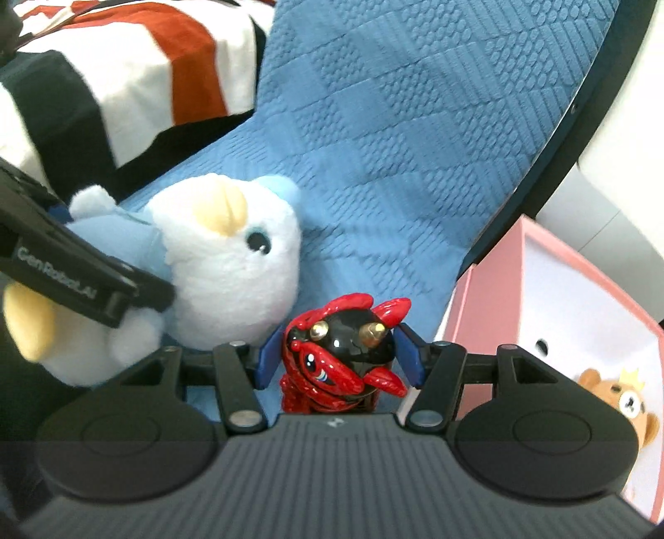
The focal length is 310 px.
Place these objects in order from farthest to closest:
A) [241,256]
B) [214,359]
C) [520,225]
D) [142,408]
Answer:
[520,225] → [241,256] → [214,359] → [142,408]

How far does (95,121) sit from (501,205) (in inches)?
18.05

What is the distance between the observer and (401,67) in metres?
0.277

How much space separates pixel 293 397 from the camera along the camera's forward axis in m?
0.133

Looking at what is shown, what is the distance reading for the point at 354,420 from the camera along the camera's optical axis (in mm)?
56

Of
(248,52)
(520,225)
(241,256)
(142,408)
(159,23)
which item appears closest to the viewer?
(142,408)

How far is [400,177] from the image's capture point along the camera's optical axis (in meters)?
0.365

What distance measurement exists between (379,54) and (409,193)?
0.570 feet

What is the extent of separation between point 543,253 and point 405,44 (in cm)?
25.7

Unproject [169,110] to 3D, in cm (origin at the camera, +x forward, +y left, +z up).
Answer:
(33.5, 22.4, 19.7)

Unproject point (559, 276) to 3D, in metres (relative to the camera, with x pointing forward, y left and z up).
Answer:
(0.263, -0.241, -0.023)

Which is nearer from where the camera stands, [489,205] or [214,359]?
[214,359]

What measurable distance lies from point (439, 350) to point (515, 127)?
26.1 cm

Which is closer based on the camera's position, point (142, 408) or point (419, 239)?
point (142, 408)

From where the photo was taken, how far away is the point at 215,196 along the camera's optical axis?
18.7 centimetres

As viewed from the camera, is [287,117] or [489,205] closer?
[489,205]

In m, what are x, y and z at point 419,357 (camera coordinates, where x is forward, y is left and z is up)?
(0.096, -0.028, -0.034)

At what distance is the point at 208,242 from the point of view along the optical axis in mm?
182

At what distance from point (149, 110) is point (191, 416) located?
382 millimetres

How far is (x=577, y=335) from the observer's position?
30.3 cm

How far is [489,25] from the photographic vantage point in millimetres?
199

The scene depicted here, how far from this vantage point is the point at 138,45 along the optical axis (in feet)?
0.806

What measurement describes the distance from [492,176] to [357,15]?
0.756 feet
